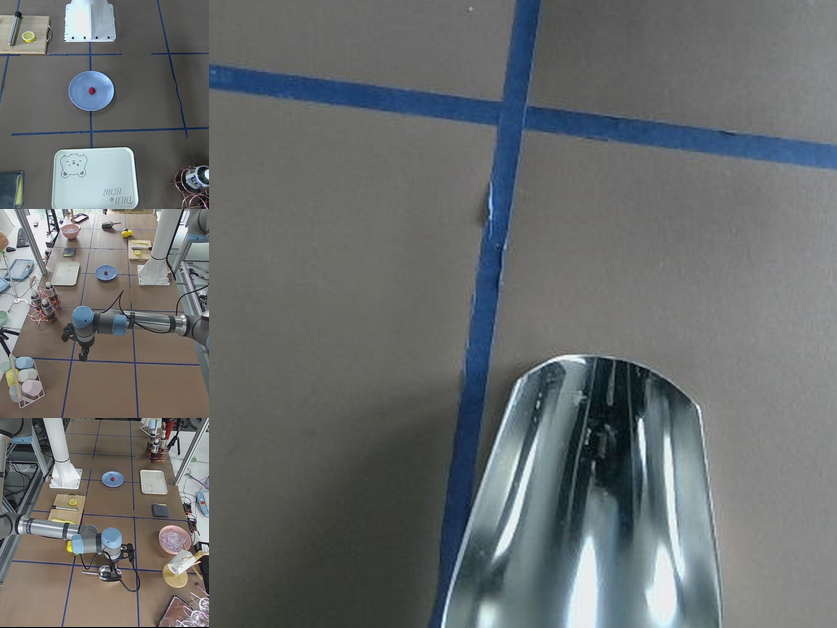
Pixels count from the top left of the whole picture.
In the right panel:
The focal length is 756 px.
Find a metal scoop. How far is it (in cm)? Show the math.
Pixel: (585, 547)
Edges: (468, 520), (713, 520)
Span in pixels = 713 - 468 = 245 px
Physical span ≈ 9.3 cm
Distance = focal length * physical span / span in pixels = 756 * 9.3 / 245 = 28.7 cm
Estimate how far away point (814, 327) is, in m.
0.30
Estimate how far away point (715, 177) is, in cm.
30.7
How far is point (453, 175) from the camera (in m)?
0.31
